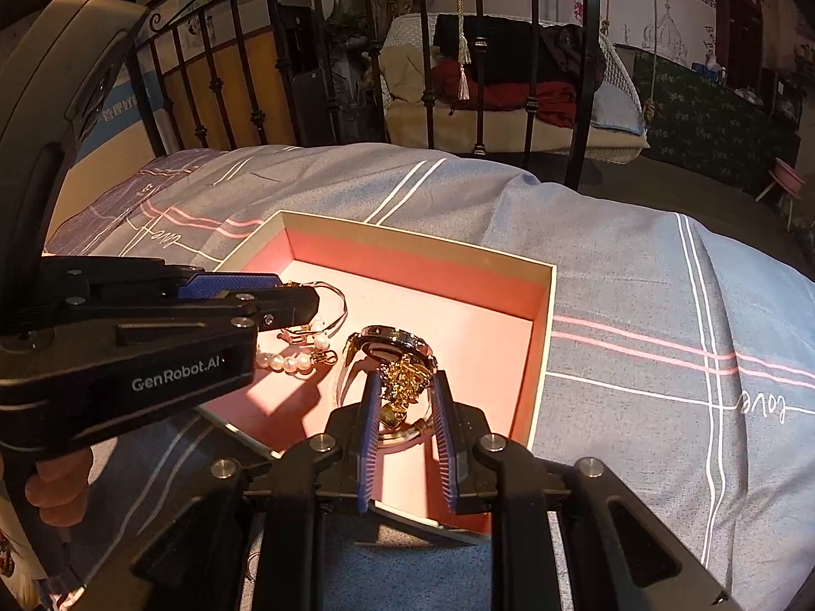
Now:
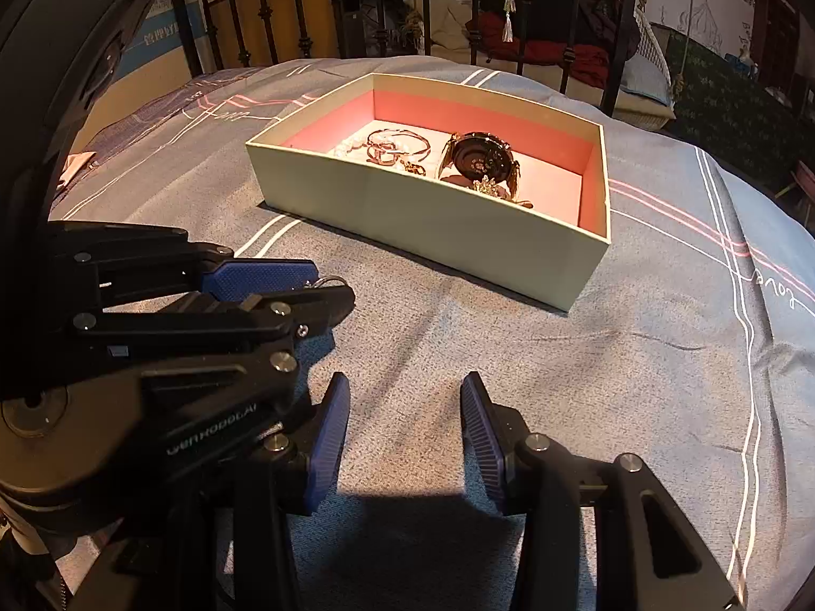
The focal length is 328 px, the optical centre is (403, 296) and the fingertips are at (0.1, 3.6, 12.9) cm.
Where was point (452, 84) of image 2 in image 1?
[368, 225]
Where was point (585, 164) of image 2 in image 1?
[535, 311]
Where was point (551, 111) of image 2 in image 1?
[491, 255]
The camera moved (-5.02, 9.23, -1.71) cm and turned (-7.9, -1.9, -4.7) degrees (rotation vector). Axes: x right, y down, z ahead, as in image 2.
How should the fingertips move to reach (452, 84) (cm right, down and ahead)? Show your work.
Same point in image 1: (368, 225)
Lens distortion: too large to triangulate
Estimated depth ≈ 21.8 cm
Right of the camera ≈ 3.9 cm
Down from the camera ≈ -16.7 cm
From the fingertips = (right, down, depth) − fingertips = (3.9, -16.7, 21.8) − (0.1, 3.6, 12.9) = (3.8, -20.3, 8.9) cm
Would the fingertips close on that exact spot? no
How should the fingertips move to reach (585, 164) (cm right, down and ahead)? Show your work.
Same point in image 1: (535, 311)
Lens distortion: too large to triangulate
Estimated depth ≈ 21.4 cm
Right of the camera ≈ 14.3 cm
Down from the camera ≈ -10.3 cm
From the fingertips = (right, down, depth) − fingertips = (14.3, -10.3, 21.4) − (0.1, 3.6, 12.9) = (14.2, -13.9, 8.5) cm
Would the fingertips close on that exact spot? no
